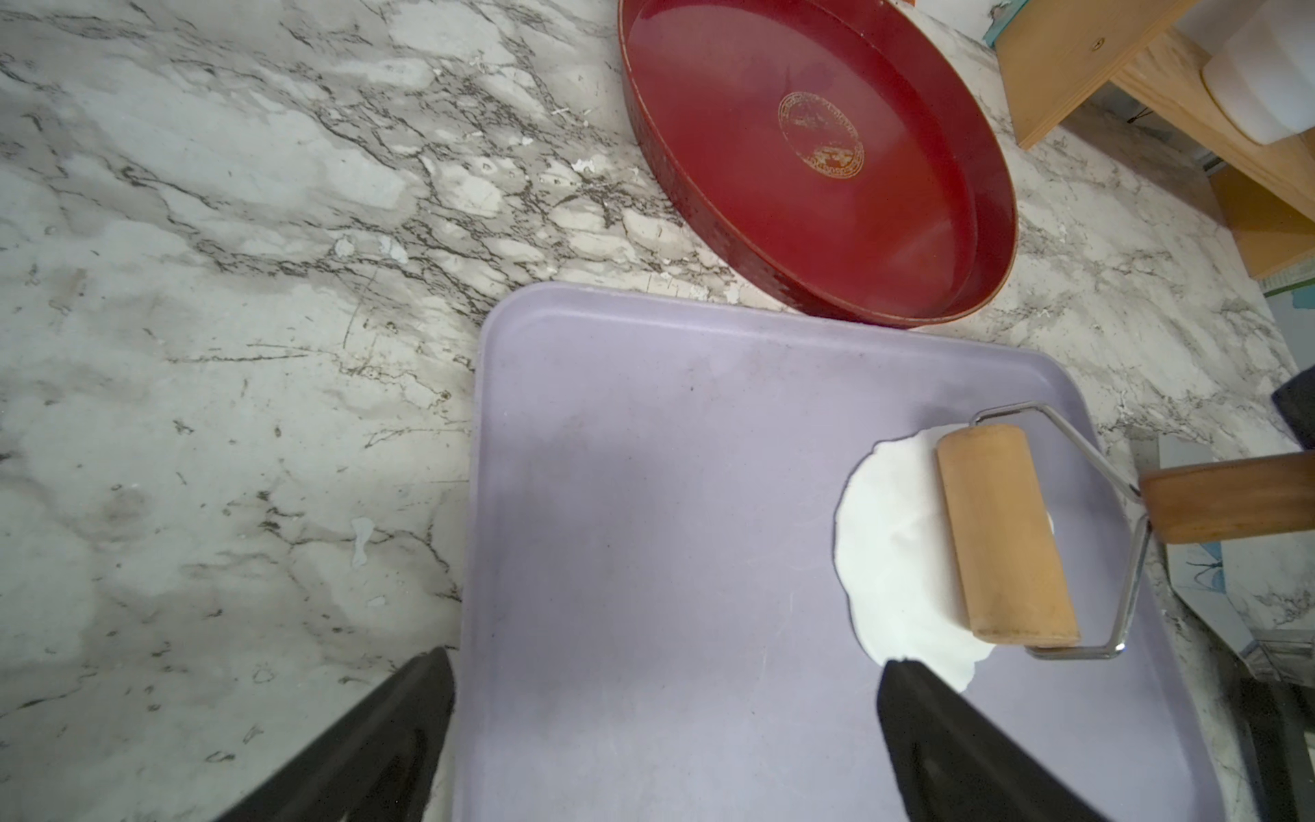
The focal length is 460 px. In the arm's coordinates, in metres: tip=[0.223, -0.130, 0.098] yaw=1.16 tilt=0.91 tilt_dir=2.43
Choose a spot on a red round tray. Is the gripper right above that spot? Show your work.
Red round tray: at (818, 177)
Where the gripper would land: (580, 654)
Gap right in the picture ~ 0.139 m
Gap up in the picture ~ 0.265 m
Picture right, in the arm's axes = (cos(yaw), sin(yaw)) = (cos(1.16), sin(1.16)) = (0.399, 0.917)
Picture up, in the arm's axes = (-sin(yaw), cos(yaw)) = (-0.917, 0.399)
Move = gap right * picture right + gap up * picture up = 0.139 * (0.399, 0.917) + 0.265 * (-0.917, 0.399) = (-0.188, 0.233) m
New position = tip + move = (0.223, -0.130) + (-0.188, 0.233) = (0.035, 0.103) m
Distance to move = sqrt((-0.188)**2 + 0.233**2) = 0.299 m
Lined up (within 0.02 m)? 0.299 >= 0.02, so no
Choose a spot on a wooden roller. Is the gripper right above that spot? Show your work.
Wooden roller: at (1003, 533)
Where the gripper would land: (580, 654)
Gap right in the picture ~ 0.187 m
Gap up in the picture ~ 0.047 m
Picture right, in the arm's axes = (cos(yaw), sin(yaw)) = (cos(1.16), sin(1.16)) = (0.399, 0.917)
Picture up, in the arm's axes = (-sin(yaw), cos(yaw)) = (-0.917, 0.399)
Move = gap right * picture right + gap up * picture up = 0.187 * (0.399, 0.917) + 0.047 * (-0.917, 0.399) = (0.032, 0.190) m
New position = tip + move = (0.223, -0.130) + (0.032, 0.190) = (0.255, 0.060) m
Distance to move = sqrt(0.032**2 + 0.190**2) = 0.193 m
Lined up (within 0.02 m)? 0.193 >= 0.02, so no
